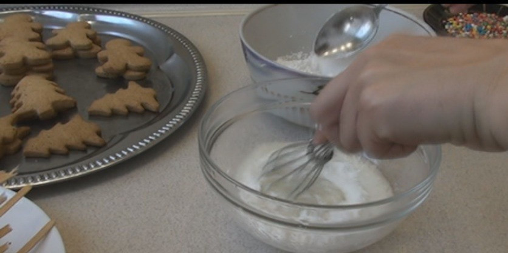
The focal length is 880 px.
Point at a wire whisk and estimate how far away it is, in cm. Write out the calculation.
Location: (295, 168)
Endpoints: (261, 189), (332, 145)
Apparent size = √((332 - 261)² + (189 - 145)²) = 84 px
True size ≈ 6.9 cm
Depth = focal length × true size / apparent size = 880 × 6.9 / 84 = 72.3 cm
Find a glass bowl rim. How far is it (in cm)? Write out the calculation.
Location: (299, 204)
Endpoints: (199, 131), (431, 184)
Apparent size = √((431 - 199)² + (184 - 131)²) = 238 px
True size ≈ 17.6 cm
Depth = focal length × true size / apparent size = 880 × 17.6 / 238 = 65.1 cm
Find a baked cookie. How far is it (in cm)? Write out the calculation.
Location: (64, 138)
Endpoints: (23, 149), (99, 129)
Apparent size = √((99 - 23)² + (149 - 129)²) = 79 px
True size ≈ 7.0 cm
Depth = focal length × true size / apparent size = 880 × 7.0 / 79 = 78.0 cm
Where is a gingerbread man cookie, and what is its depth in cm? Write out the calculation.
Location: (123, 60)
Endpoints: (97, 57), (151, 62)
Apparent size = √((151 - 97)² + (62 - 57)²) = 54 px
True size ≈ 5.6 cm
Depth = focal length × true size / apparent size = 880 × 5.6 / 54 = 91.3 cm
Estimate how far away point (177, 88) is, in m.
0.892
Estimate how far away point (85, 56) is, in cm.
93.8
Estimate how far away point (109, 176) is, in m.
0.762
